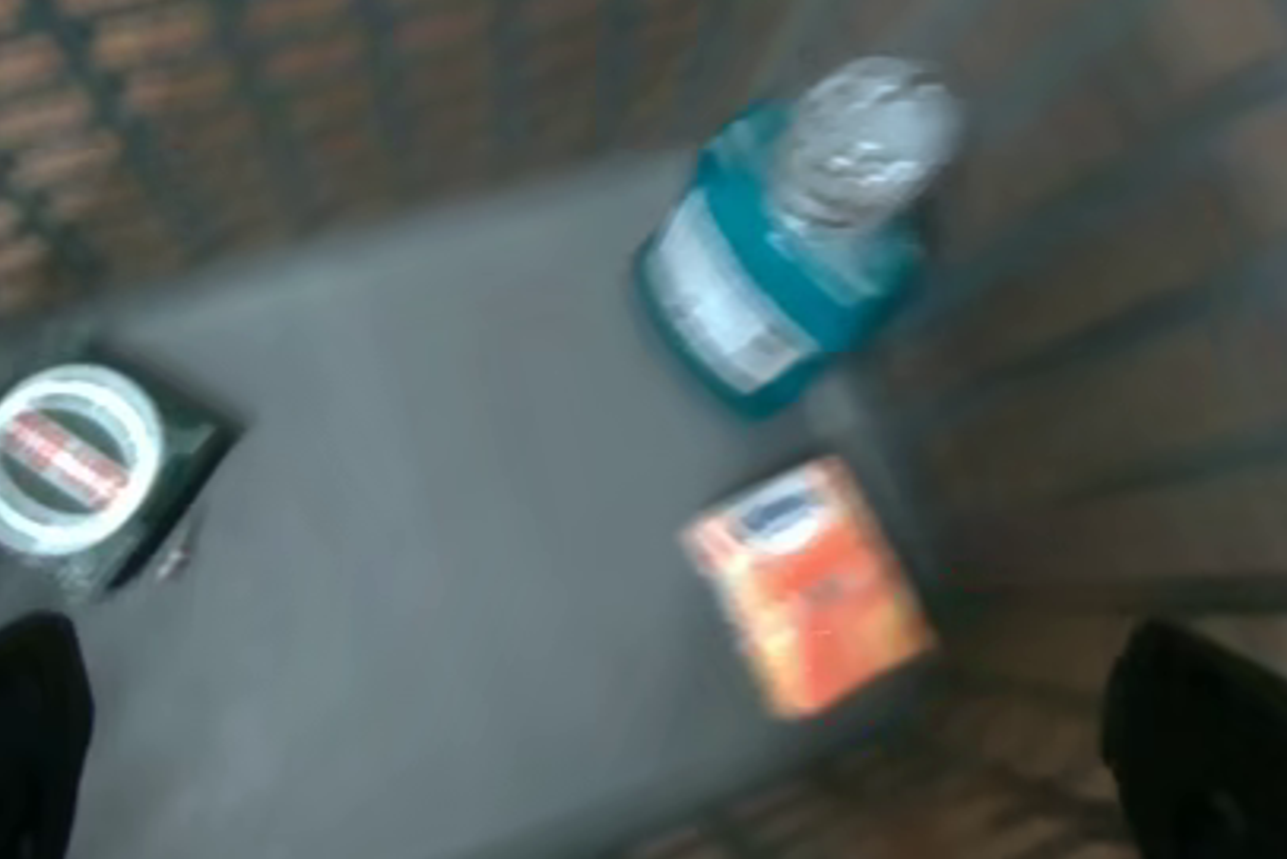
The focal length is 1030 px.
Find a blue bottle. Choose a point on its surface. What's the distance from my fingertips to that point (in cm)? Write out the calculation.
Where the fingertips would meet: pixel (593, 679), depth ≈ 9.5 cm
Blue bottle: pixel (781, 255), depth ≈ 27.2 cm
Forward = object depth − fingertip depth = 27.2 − 9.5 = 17.7 cm
Right of the fingertips ≈ 4.8 cm
Down from the fingertips ≈ -5.0 cm
Straight-line distance = √(forward² + right² + down²) = √(17.7² + 4.8² + (-5.0)²) = 19.0 cm
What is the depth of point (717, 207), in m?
0.292
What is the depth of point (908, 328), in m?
0.350
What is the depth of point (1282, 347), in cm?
21.8
